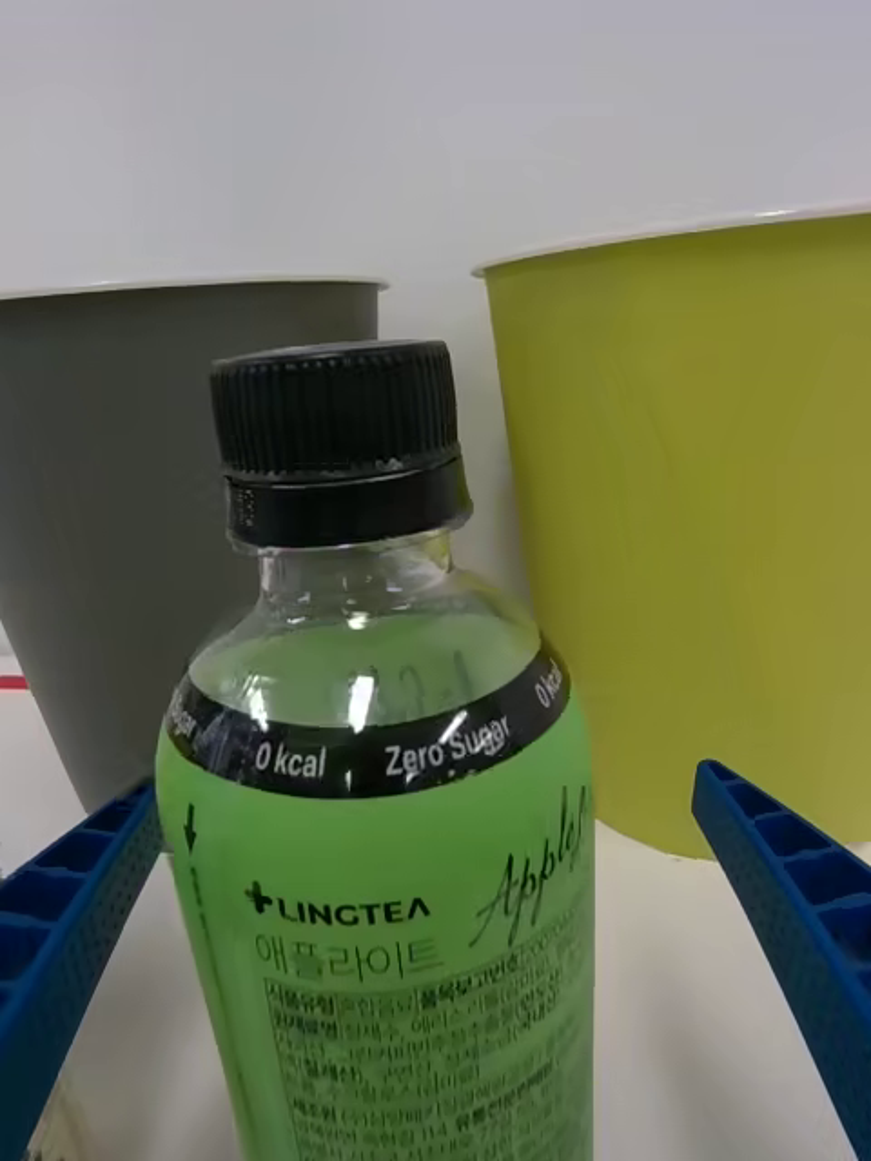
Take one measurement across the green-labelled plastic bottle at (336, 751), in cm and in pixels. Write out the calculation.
Physical size ≈ 5.5 cm
Edges: (158, 751), (587, 751)
Size in the image = 587 - 158 = 429 px
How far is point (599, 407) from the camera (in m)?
0.231
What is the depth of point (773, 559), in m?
0.224
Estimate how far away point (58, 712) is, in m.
0.285
